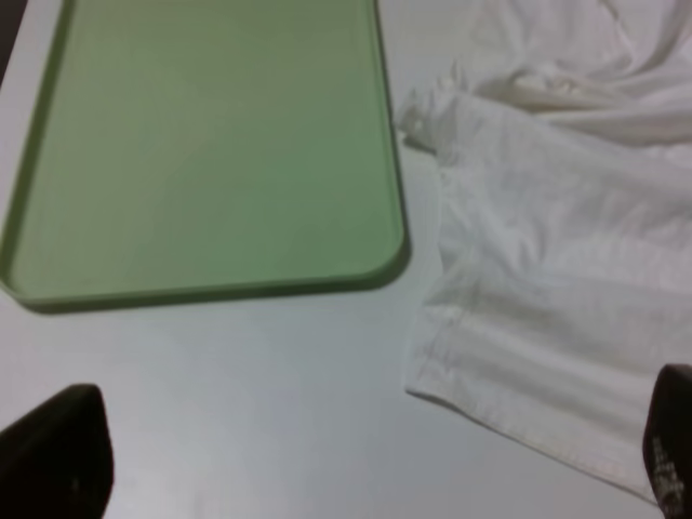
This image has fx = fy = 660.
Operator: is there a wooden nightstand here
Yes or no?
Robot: No
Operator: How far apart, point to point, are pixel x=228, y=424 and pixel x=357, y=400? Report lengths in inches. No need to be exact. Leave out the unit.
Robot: 3
